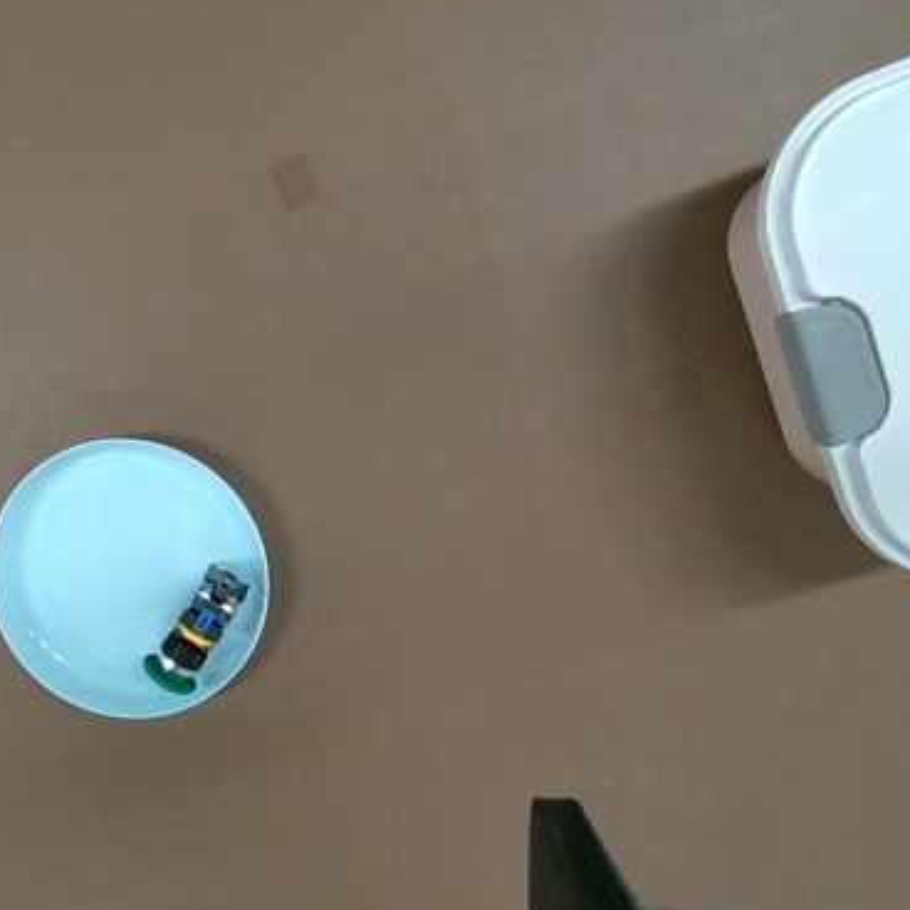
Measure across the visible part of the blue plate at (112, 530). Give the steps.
True span ~ 18.1 cm
Edges: (128, 441), (128, 715)
Apparent span = 715 - 441 = 274 px
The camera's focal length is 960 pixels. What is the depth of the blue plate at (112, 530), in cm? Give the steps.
Depth = focal length * true span / apparent span = 960 * 18.1 / 274 = 63.4 cm
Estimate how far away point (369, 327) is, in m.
0.597
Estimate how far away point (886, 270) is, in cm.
42.3
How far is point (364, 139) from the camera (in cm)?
58.1
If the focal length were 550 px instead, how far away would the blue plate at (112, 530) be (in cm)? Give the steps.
Depth = focal length * true span / apparent span = 550 * 18.1 / 274 = 36.3 cm
